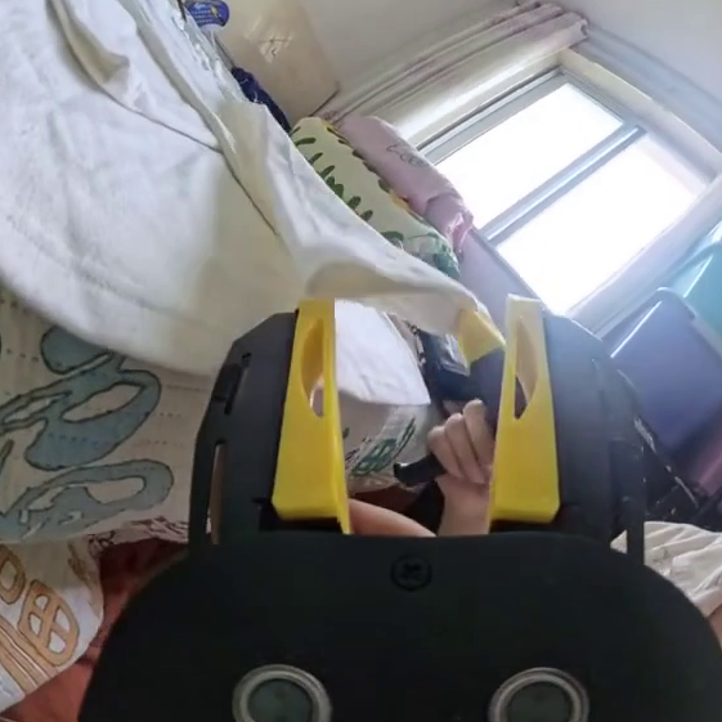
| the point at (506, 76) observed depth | 106.4 inches |
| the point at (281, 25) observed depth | 95.4 inches |
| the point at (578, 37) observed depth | 94.8 inches |
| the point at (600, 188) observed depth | 102.1 inches |
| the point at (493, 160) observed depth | 118.9 inches |
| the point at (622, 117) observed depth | 98.2 inches |
